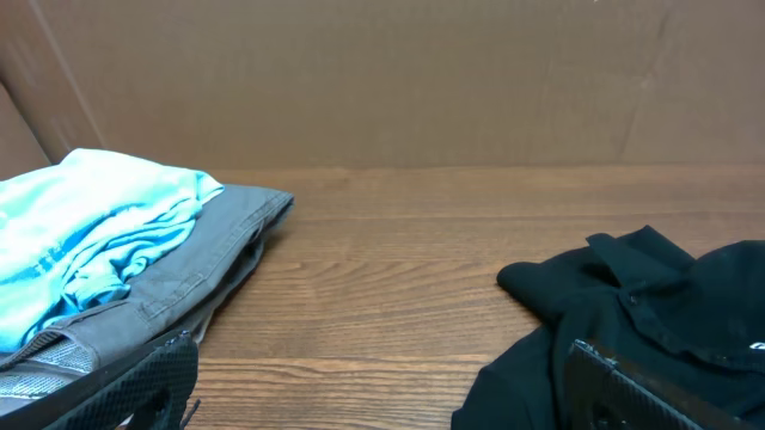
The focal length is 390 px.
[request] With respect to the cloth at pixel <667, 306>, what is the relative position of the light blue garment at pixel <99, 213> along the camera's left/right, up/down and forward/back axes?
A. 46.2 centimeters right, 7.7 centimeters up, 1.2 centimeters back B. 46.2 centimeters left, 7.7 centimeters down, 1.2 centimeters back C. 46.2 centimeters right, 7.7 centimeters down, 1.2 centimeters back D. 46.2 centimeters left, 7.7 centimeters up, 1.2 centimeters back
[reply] D
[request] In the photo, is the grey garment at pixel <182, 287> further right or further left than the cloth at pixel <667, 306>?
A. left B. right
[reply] A
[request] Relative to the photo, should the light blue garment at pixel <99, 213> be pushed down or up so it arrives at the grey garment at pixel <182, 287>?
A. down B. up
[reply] A
